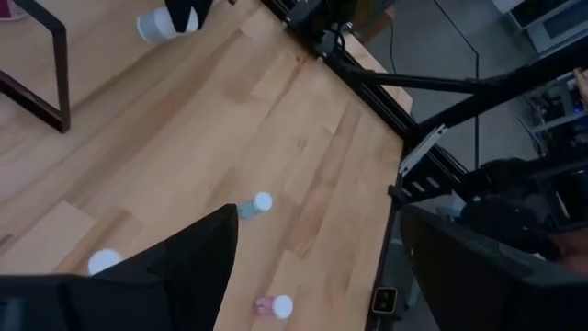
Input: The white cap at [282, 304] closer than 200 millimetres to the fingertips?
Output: No
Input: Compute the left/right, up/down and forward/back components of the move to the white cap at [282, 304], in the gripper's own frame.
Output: 27 millimetres to the left, 225 millimetres down, 187 millimetres forward
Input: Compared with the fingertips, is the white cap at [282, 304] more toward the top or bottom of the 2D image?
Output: Bottom
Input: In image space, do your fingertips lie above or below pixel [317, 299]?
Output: Above
